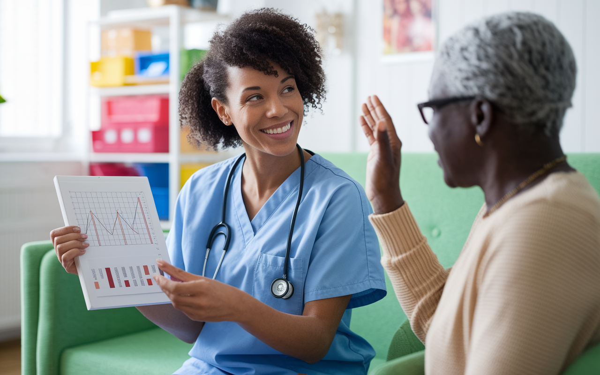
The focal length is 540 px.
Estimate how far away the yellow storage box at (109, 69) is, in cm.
302.5
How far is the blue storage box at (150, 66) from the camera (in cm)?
295.9
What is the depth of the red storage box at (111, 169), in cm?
317.4
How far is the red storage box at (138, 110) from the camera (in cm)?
297.9
